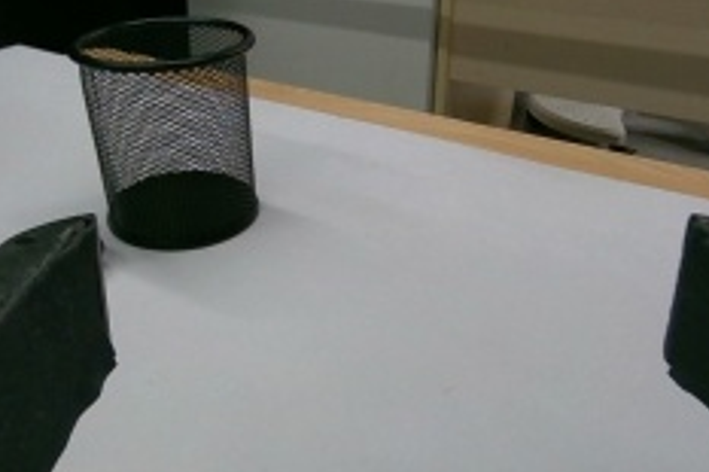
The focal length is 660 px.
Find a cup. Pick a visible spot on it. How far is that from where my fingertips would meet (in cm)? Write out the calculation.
Where the fingertips would meet: at (379, 241), depth ≈ 11.2 cm
Cup: at (165, 65), depth ≈ 28.9 cm
Forward = object depth - fingertip depth = 28.9 - 11.2 = 17.7 cm
Right of the fingertips ≈ -7.9 cm
Down from the fingertips ≈ -6.7 cm
Straight-line distance = sqrt(forward^2 + right^2 + down^2) = sqrt(17.7^2 + (-7.9)^2 + (-6.7)^2) = 20.5 cm
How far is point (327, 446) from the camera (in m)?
0.22
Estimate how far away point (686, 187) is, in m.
0.44
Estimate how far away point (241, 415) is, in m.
0.24
